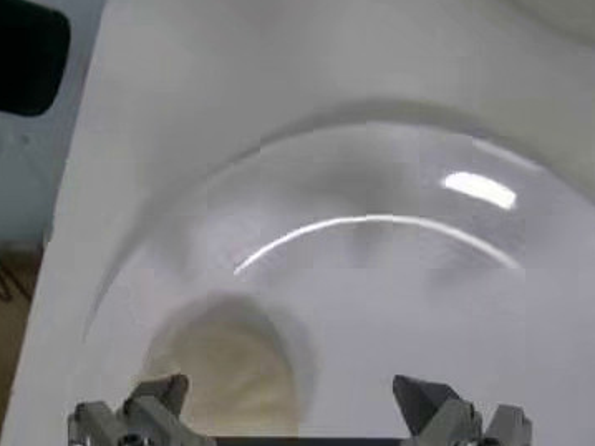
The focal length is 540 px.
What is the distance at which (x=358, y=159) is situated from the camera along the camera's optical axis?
286 mm

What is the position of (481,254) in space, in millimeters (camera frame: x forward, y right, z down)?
(296, 98, 17)

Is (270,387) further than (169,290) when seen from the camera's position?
No

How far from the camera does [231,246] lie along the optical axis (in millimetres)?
286

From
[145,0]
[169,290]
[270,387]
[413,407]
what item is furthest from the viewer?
[145,0]

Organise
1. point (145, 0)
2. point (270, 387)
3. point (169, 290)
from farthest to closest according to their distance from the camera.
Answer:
point (145, 0) → point (169, 290) → point (270, 387)

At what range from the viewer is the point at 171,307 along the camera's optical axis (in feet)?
0.922

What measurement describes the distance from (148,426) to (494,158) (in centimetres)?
21.4

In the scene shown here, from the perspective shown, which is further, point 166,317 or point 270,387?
point 166,317

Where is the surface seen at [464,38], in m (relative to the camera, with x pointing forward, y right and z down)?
(0.321, 0.094, -0.104)

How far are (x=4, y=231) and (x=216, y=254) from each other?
26.31 inches

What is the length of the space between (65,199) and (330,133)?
15.2 centimetres

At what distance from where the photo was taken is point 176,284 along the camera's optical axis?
280 millimetres

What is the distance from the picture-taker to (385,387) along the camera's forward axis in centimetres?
29.1

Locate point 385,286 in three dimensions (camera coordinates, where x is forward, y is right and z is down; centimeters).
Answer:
(29.7, 4.7, 3.5)

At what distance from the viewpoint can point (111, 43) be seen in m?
0.313

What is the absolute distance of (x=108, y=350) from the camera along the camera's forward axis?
272 millimetres

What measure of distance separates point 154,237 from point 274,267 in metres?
0.065

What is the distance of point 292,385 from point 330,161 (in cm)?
11.5

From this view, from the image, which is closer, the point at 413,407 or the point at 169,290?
the point at 413,407

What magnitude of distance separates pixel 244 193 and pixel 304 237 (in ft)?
0.133

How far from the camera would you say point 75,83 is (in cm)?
81.3

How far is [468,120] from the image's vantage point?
0.314 m
